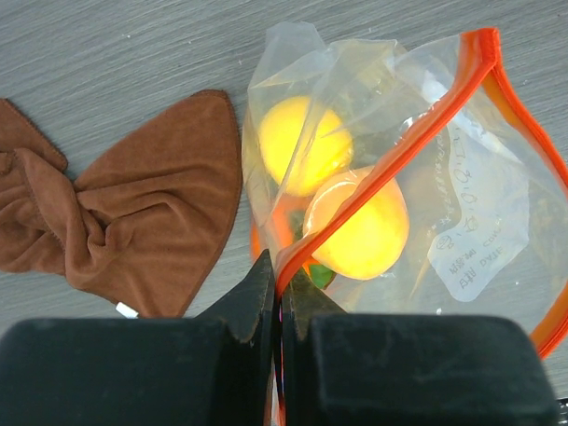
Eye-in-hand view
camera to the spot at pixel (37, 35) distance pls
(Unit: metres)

0.386 metres.

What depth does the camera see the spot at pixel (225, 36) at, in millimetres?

362 millimetres.

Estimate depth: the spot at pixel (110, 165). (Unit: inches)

14.9 inches.

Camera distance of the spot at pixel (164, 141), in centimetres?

37.6 centimetres.

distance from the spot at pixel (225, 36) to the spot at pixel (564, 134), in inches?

13.1 inches.

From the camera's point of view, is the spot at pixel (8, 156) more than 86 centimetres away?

No.

